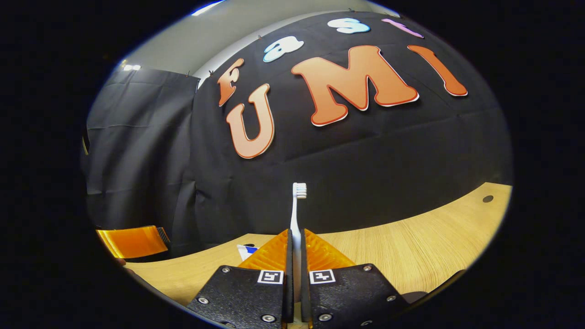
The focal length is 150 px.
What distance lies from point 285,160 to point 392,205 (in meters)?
0.396

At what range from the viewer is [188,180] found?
26.44 inches

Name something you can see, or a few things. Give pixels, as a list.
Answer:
- white toothbrush [295, 220]
- toothpaste [247, 249]

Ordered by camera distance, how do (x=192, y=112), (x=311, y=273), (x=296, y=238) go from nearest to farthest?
(x=311, y=273)
(x=296, y=238)
(x=192, y=112)

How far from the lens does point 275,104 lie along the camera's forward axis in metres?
0.496

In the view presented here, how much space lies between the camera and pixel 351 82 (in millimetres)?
357

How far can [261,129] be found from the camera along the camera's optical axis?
0.538 m

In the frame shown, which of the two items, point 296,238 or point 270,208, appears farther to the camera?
point 270,208

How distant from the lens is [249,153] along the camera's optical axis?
0.581 m

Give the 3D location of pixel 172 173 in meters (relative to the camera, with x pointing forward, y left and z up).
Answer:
(0.609, 0.665, -0.030)

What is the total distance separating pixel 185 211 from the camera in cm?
61.2

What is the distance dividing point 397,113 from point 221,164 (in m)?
0.751

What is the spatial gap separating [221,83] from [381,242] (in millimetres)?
1098

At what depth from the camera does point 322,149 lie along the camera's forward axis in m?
0.442

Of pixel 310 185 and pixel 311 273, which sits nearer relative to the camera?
pixel 311 273

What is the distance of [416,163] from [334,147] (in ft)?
0.863

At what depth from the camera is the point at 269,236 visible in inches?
21.99

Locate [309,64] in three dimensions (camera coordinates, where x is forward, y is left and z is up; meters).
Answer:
(0.409, -0.057, 0.432)
